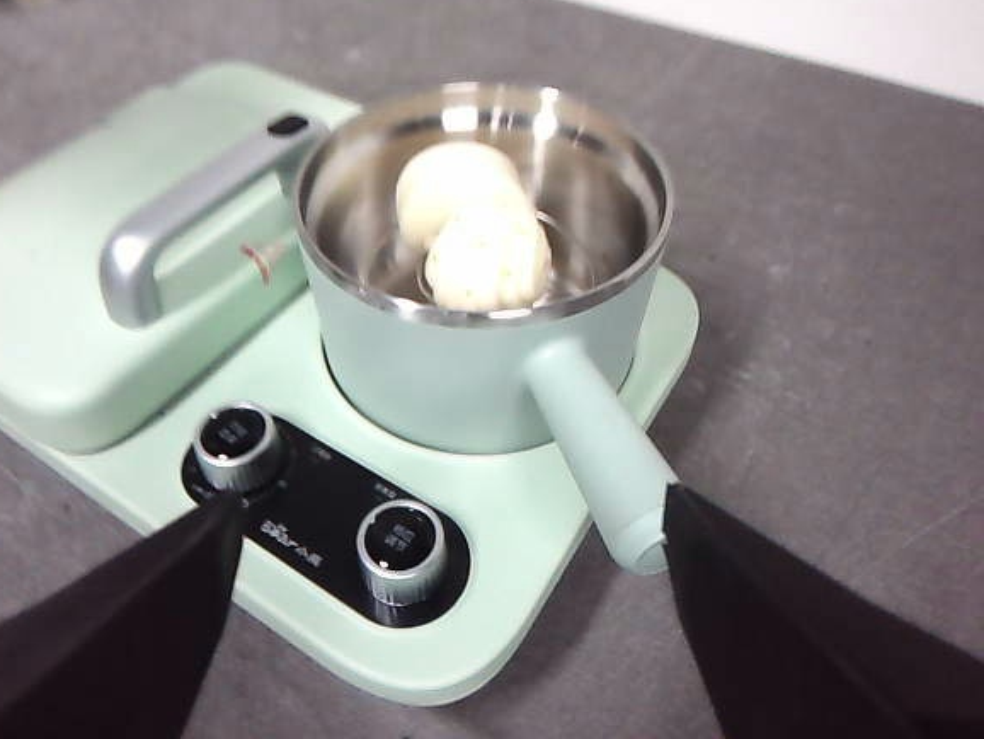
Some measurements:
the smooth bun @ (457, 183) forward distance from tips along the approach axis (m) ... 0.245
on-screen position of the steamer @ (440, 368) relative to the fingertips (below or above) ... above
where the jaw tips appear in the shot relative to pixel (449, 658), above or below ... above
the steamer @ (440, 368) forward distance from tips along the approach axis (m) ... 0.163
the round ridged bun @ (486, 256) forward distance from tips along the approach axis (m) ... 0.202
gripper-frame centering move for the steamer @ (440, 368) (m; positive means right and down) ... (-0.005, 0.048)
